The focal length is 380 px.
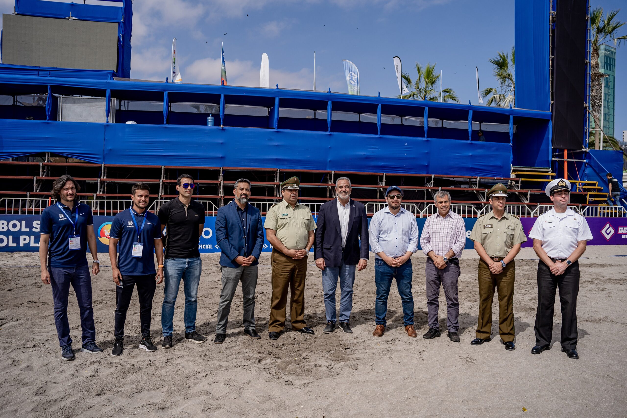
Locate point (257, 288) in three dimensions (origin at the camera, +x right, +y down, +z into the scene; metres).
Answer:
(-1.16, 1.62, 7.75)

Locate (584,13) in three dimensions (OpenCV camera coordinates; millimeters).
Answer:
(14087, -10178, 19719)

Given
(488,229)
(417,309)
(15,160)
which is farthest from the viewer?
(15,160)

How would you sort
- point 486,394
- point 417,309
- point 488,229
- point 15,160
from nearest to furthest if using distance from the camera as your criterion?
point 486,394
point 488,229
point 417,309
point 15,160

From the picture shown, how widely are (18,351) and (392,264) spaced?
447 centimetres

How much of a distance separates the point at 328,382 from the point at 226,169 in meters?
13.8

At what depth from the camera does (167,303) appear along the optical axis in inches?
175

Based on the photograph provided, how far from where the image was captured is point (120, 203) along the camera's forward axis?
14.3m

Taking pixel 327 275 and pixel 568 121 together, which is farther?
pixel 568 121

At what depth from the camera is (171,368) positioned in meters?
3.91

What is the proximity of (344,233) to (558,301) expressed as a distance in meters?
4.50

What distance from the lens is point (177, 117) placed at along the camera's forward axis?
1833 centimetres

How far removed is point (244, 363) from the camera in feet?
13.4

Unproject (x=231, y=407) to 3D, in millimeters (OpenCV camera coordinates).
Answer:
(-680, 1652, 3145)

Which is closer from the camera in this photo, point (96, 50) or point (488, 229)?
point (488, 229)

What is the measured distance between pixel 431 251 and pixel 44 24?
2058 cm

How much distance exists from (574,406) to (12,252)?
13097 millimetres

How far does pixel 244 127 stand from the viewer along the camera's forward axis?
663 inches

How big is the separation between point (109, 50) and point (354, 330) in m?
18.5

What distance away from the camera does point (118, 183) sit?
55.6 ft

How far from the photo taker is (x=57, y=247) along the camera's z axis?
4.06 m

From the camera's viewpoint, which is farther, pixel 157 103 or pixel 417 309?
pixel 157 103

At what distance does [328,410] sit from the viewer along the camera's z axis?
10.2ft
